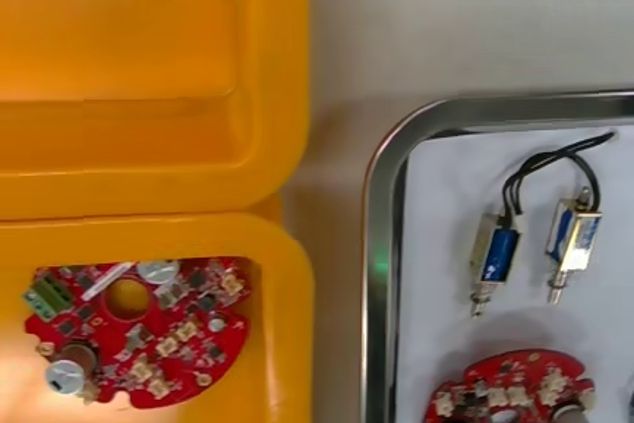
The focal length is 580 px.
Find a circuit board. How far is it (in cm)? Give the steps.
Pixel: (180, 331)
Edge pixels: (39, 340), (248, 329)
Apparent span = sqrt((248 - 39)**2 + (340 - 329)**2) = 209 px
Physical span ~ 9.0 cm
Depth = focal length * physical span / apparent span = 580 * 9.0 / 209 = 25.0 cm
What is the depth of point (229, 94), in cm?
22.8
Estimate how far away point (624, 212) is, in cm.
27.8
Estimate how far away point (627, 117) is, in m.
0.227
